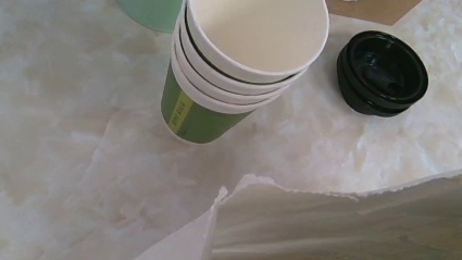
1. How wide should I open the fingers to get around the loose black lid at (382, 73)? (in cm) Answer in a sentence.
The loose black lid at (382, 73) measures 8.7 cm across.
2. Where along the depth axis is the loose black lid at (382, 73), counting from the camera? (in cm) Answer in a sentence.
Looking through the camera, the loose black lid at (382, 73) is about 43.7 cm away.
